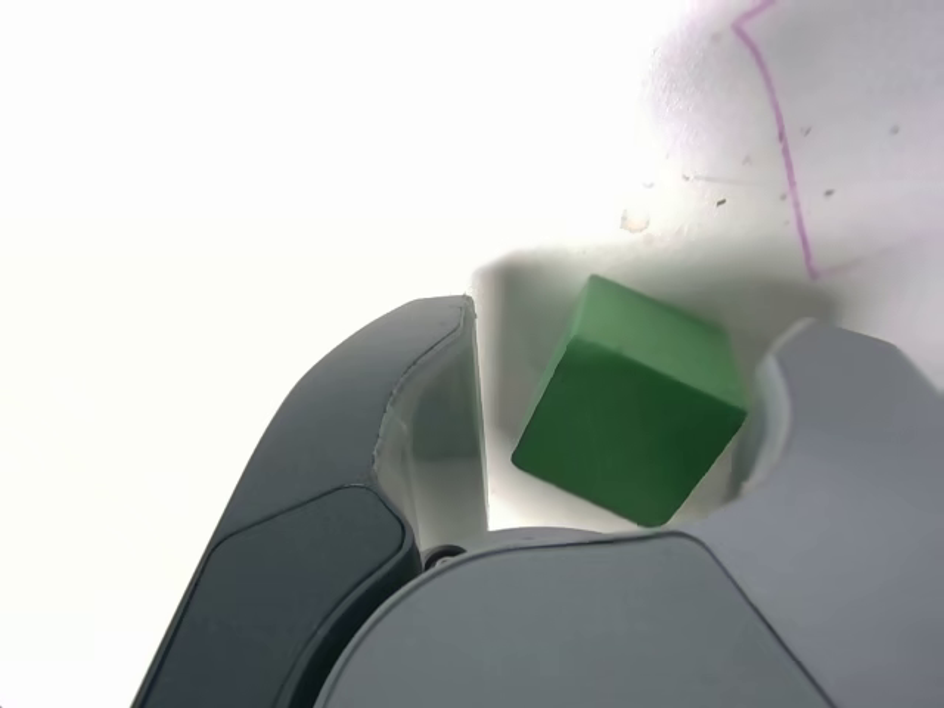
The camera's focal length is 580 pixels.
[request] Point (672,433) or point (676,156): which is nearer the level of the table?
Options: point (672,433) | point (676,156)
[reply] point (676,156)
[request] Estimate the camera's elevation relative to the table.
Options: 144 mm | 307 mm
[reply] 144 mm
